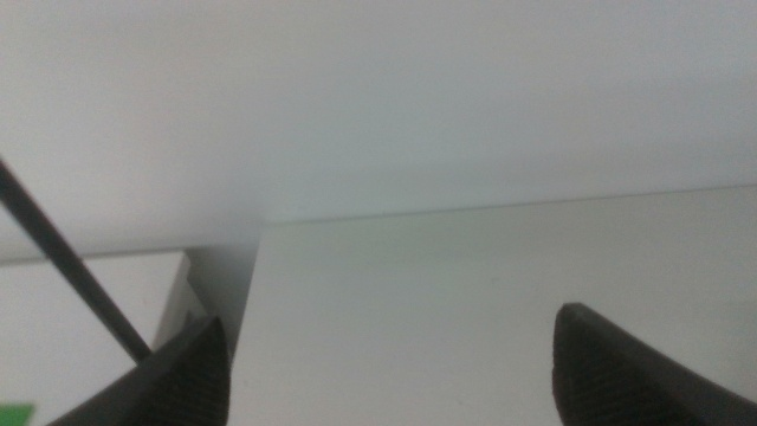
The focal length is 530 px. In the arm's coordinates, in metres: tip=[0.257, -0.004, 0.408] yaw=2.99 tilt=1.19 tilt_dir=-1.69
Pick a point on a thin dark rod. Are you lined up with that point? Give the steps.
Thin dark rod: pixel (71, 272)
Spot straight below the gripper: below the picture
Offset right in the picture ≈ -0.274 m
Offset up in the picture ≈ 0.225 m
Picture right, in the arm's axes = (cos(yaw), sin(yaw)) = (cos(2.99), sin(2.99)) = (-0.989, 0.151)
Picture up, in the arm's axes = (-sin(yaw), cos(yaw)) = (-0.151, -0.989)
Move = offset right × picture right + offset up × picture up = -0.274 × (-0.989, 0.151) + 0.225 × (-0.151, -0.989) = (0.237, -0.264) m
Target = tip + move = (0.257, -0.004) + (0.237, -0.264) = (0.494, -0.268) m
Distance to move = √(0.237² + (-0.264)²) = 0.355 m
Lined up (within 0.02 m)? 0.355 ≥ 0.02, so no
